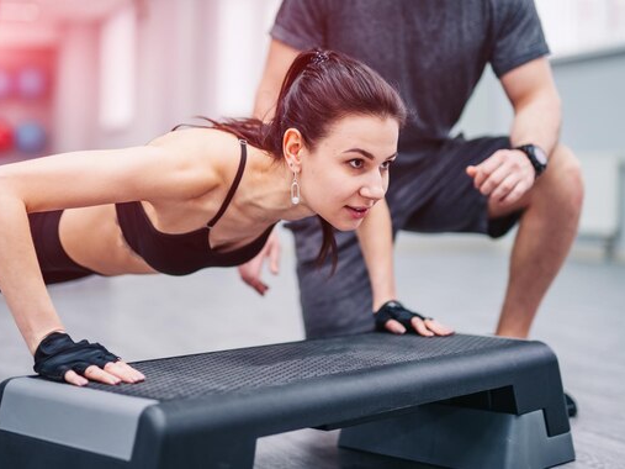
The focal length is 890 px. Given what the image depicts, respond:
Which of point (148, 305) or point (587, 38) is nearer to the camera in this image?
point (148, 305)

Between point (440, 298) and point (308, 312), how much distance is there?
6.24 ft

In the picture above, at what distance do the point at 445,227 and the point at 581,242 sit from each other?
4180 mm

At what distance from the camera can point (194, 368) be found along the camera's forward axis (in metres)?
1.22

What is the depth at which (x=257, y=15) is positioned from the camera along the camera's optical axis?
275 inches

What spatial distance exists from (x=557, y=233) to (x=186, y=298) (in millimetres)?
2227

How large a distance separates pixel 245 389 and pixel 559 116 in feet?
3.59

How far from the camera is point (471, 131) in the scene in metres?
6.86

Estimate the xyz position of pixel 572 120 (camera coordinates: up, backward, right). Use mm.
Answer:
(759, -5972, 1730)

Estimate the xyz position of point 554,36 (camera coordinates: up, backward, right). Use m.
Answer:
(1.32, -5.99, 1.61)

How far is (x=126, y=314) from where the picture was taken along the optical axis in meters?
3.25

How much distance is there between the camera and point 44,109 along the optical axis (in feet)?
36.8

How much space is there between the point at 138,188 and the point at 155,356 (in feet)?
3.88

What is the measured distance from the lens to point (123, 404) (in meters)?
0.99

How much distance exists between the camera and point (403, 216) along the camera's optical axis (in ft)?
6.59

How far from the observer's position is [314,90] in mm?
1285

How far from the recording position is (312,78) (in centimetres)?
131

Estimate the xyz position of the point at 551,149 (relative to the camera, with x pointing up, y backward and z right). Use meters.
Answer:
(0.17, -1.80, 0.48)

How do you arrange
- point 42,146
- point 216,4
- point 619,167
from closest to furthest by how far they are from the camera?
point 619,167
point 216,4
point 42,146

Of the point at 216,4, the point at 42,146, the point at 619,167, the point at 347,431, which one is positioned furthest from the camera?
the point at 42,146

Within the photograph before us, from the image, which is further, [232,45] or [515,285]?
[232,45]

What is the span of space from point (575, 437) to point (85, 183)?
974 mm

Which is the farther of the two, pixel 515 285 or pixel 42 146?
pixel 42 146
